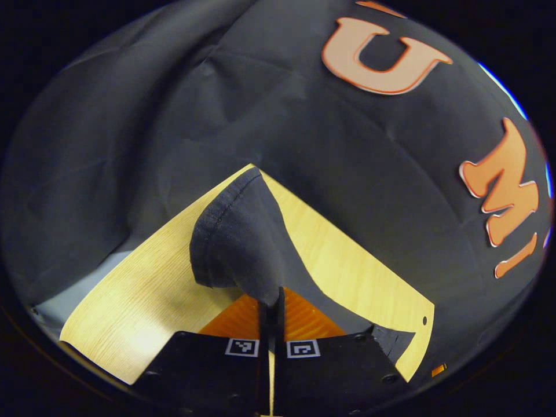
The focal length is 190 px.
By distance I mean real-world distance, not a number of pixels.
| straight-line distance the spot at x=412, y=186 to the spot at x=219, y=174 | 0.687 m |
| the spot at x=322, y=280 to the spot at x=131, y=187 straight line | 0.699 m |
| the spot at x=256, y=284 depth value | 0.126 m |
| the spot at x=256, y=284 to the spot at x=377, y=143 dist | 0.511 m |
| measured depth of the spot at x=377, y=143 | 0.441 m |
